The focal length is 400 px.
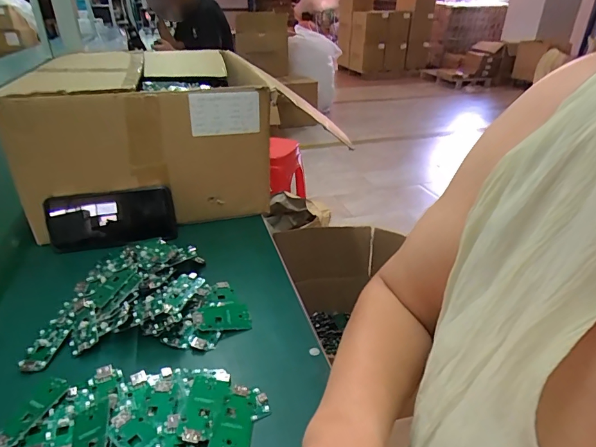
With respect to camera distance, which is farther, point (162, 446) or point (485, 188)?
point (162, 446)

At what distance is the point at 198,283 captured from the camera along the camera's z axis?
0.458 meters

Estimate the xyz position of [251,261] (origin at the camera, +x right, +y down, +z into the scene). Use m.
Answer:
(-0.066, 0.054, 0.565)

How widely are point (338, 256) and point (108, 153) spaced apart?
64.5cm

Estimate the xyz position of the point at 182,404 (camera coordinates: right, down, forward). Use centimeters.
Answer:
(-10.1, 15.8, 34.6)

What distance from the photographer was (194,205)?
24.77 inches

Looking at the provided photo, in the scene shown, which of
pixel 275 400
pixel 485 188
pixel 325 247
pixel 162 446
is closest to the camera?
pixel 485 188

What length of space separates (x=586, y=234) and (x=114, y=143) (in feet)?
1.895

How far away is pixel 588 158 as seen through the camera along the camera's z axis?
0.583 feet

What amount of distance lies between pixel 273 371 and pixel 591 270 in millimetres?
301

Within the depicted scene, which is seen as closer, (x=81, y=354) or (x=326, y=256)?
(x=81, y=354)

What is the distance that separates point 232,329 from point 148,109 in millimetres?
327

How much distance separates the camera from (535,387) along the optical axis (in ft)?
0.496

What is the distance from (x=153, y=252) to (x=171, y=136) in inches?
7.31

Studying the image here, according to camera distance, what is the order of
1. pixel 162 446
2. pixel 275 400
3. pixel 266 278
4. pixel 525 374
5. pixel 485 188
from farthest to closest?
pixel 266 278 > pixel 275 400 > pixel 162 446 > pixel 485 188 > pixel 525 374

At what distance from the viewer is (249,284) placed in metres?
0.512

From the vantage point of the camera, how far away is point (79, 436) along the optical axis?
1.059ft

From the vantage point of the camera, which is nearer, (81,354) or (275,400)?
(275,400)

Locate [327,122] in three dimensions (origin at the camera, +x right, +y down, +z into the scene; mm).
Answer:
(51, -171, 672)

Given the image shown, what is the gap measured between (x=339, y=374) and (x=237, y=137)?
0.407 m

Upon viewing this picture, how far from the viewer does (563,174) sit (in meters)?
0.188

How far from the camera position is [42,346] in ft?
1.346

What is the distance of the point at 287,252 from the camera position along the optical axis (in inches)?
39.61
